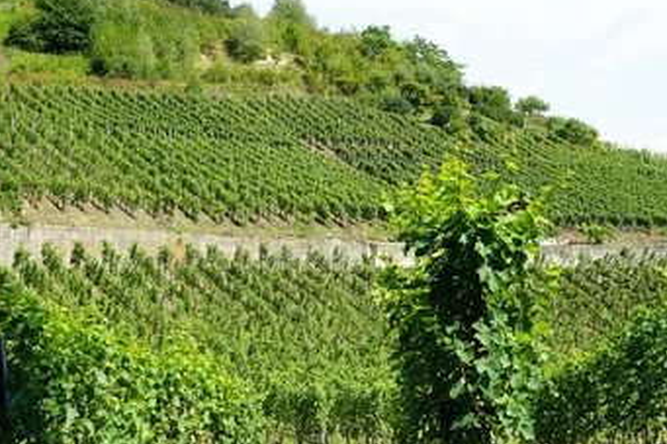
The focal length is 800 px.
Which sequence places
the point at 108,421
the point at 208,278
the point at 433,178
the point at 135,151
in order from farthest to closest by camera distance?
the point at 135,151 > the point at 208,278 > the point at 108,421 > the point at 433,178

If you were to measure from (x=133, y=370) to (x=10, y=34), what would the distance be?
70.7 metres

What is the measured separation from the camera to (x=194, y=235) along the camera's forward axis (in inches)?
1631

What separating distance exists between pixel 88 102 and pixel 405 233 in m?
57.9

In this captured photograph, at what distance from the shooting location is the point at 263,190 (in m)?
49.6

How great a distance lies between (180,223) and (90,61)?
35233 millimetres

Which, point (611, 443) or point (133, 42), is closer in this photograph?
point (611, 443)

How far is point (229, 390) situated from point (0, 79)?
53.6 meters

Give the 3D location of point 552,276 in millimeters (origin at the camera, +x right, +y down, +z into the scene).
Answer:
(1681, 424, 6147)

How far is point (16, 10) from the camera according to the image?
254 feet

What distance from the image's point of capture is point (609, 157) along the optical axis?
79.5m

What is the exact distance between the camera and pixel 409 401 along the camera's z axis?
6.78 meters

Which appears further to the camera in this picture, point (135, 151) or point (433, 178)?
point (135, 151)

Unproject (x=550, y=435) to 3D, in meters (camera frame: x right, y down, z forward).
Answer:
(5.26, 5.17, 19.15)

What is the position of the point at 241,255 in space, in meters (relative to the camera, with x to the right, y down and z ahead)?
(-4.82, 1.76, 41.66)

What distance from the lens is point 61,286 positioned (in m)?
32.6

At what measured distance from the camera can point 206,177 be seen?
50384 mm

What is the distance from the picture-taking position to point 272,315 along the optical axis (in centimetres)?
3550

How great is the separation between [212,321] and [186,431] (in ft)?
76.2

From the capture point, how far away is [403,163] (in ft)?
219

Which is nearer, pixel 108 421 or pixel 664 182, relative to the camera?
pixel 108 421

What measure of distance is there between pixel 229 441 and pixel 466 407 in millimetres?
7022

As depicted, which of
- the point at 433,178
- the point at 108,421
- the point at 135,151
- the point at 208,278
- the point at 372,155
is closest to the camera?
the point at 433,178
